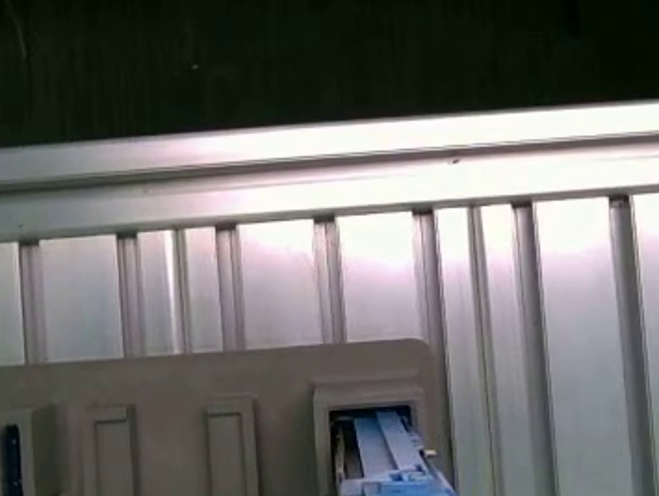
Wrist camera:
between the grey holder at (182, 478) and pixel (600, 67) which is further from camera Pixel (600, 67) is more distant.
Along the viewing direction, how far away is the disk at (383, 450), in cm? The disk at (383, 450) sits about 20.2 centimetres away.
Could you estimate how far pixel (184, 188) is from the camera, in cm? 29.8 centimetres, roughly.
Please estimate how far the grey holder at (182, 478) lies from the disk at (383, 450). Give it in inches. It's about 4.3 inches.
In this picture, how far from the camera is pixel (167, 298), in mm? Roughly 293 millimetres from the viewpoint.
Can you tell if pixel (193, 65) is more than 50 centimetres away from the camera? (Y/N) Y
